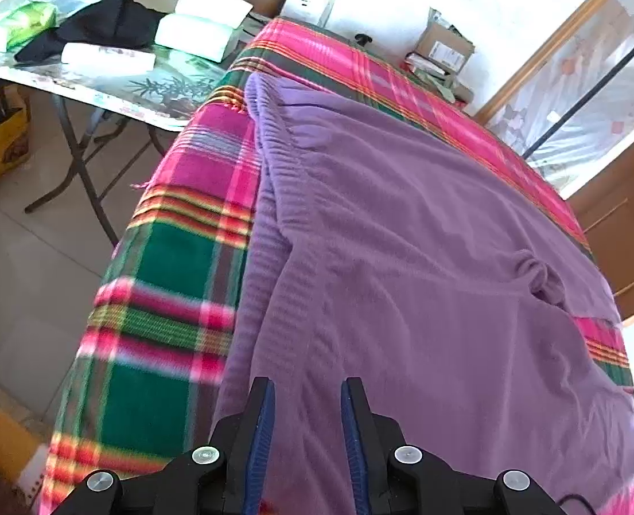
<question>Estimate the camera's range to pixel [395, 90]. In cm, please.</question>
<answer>Estimated at 46.2 cm.</answer>
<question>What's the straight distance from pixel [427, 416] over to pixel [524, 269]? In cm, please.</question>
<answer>Approximately 20.1 cm.</answer>
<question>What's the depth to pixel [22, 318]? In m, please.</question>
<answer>Around 0.637 m.</answer>
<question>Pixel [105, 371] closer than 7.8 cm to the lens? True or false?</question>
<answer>false</answer>
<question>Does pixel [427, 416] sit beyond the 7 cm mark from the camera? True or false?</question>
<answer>true</answer>
